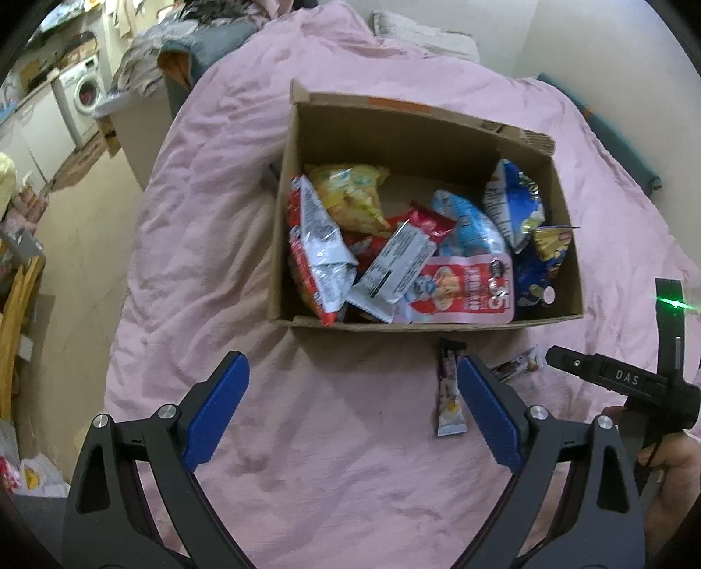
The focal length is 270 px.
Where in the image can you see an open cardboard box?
x=411, y=127
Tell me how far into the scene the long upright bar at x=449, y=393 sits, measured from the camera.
roughly 0.212 m
